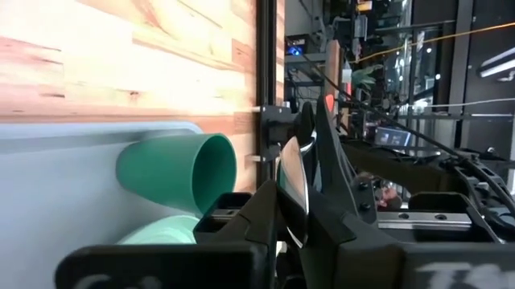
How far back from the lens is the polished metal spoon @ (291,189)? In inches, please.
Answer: 3.4 inches
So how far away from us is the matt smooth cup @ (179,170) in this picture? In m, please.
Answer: 0.228 meters
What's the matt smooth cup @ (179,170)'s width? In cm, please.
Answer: 7.0 centimeters
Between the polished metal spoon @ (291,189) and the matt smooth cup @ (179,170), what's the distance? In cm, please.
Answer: 16.3 centimeters
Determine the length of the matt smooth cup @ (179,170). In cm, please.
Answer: 12.1 centimeters
